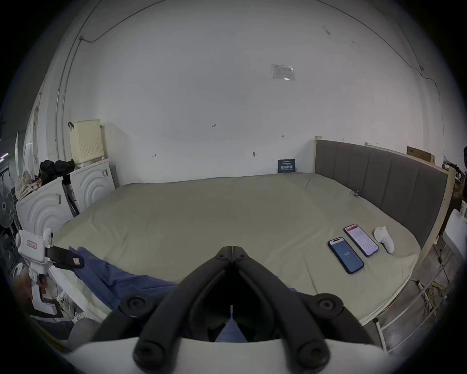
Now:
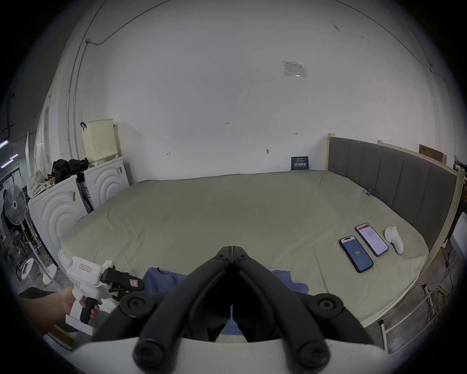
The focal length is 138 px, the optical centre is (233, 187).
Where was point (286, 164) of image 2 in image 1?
[273, 167]
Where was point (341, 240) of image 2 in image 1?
[329, 242]
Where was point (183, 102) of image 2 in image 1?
[171, 103]
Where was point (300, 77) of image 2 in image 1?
[289, 80]
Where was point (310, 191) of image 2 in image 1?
[297, 193]
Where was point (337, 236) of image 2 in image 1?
[325, 238]
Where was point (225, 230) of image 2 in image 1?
[210, 234]
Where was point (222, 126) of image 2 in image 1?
[209, 129]
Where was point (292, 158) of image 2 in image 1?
[279, 161]
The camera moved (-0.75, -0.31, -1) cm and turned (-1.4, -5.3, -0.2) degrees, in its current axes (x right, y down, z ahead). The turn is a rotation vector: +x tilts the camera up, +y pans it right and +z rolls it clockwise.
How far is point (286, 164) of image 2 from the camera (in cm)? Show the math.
In image 1: (273, 167)
Lens distortion: small
Without the rotation = (273, 167) rotated by (1.4, 5.3, 0.2) degrees = (288, 163)
Disparity in x = 288 − 286 = 2 px, too small to triangulate
Estimated depth ≈ 121.2 cm
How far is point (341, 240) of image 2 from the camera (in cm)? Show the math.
In image 1: (329, 242)
Lens distortion: too large to triangulate
Estimated depth ≈ 35.8 cm
